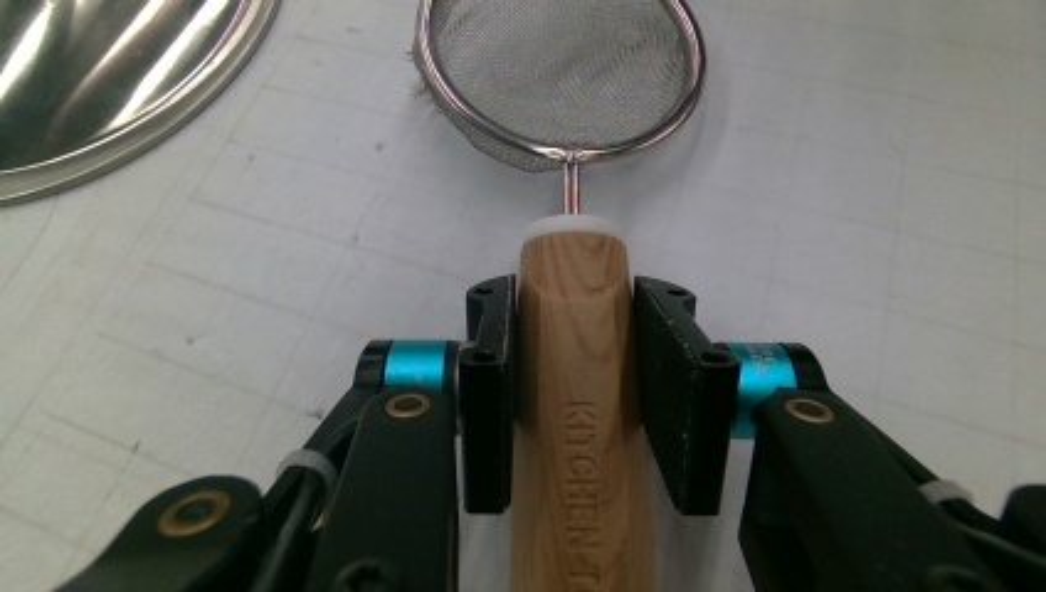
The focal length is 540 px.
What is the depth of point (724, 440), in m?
0.071
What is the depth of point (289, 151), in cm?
14.3
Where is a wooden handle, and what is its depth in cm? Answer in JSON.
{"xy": [573, 334], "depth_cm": 8.4}
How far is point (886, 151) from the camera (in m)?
0.128
